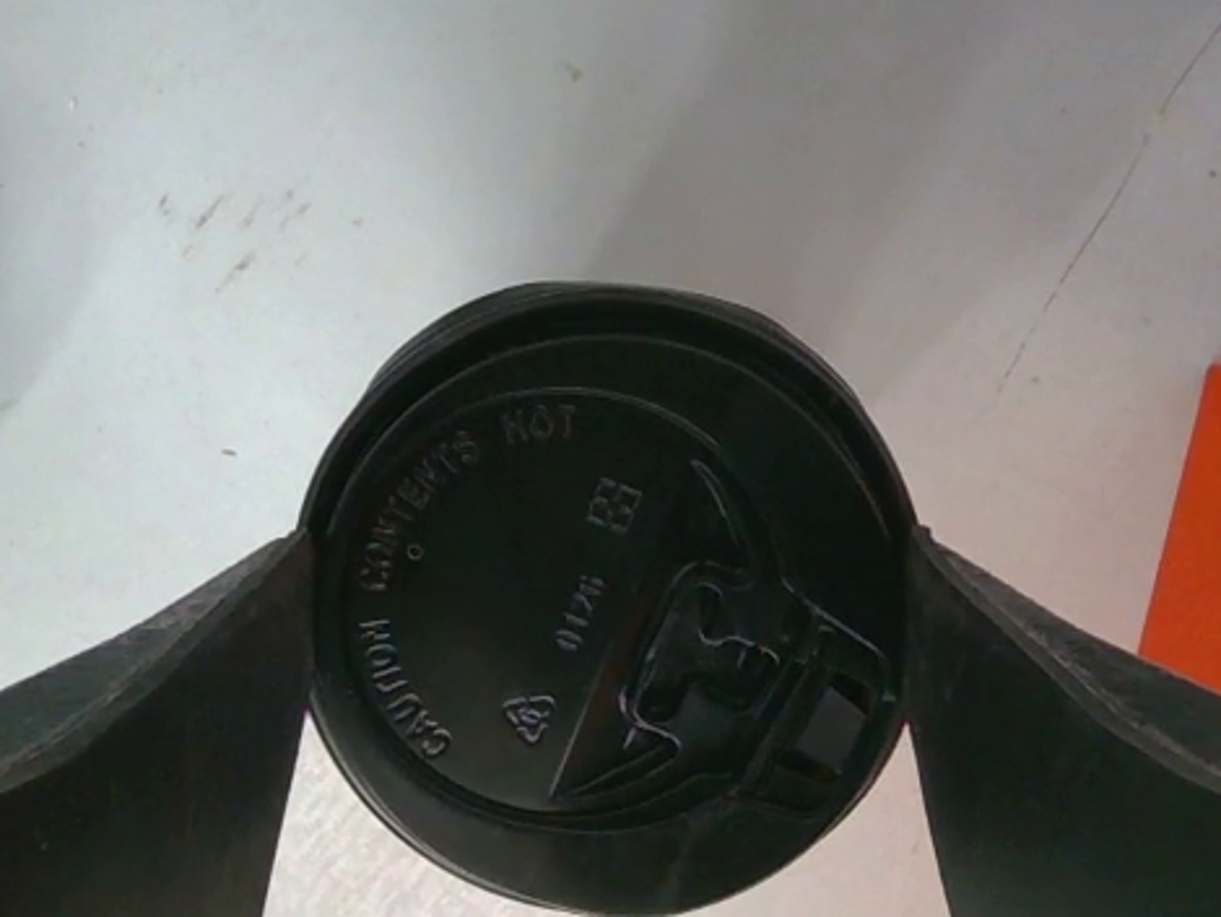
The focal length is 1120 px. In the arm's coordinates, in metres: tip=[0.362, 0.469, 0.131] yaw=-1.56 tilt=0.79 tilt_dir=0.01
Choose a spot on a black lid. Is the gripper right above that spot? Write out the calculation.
Black lid: pixel (611, 590)
Where the gripper would land: (605, 561)
Error right in the picture ≈ 0.001 m
Error up in the picture ≈ -0.003 m
Picture right, in the arm's axes = (cos(yaw), sin(yaw)) = (cos(-1.56), sin(-1.56)) = (0.011, -1.000)
Picture up, in the arm's axes = (-sin(yaw), cos(yaw)) = (1.000, 0.011)
Move = error right · picture right + error up · picture up = 0.001 · (0.011, -1.000) + (-0.003) · (1.000, 0.011) = (-0.003, -0.001) m
Goal = tip + move = (0.362, 0.469) + (-0.003, -0.001) = (0.359, 0.468) m
Length of the move = √((-0.003)² + (-0.001)²) = 0.003 m
Lined up (within 0.02 m)? 0.003 < 0.02, so yes
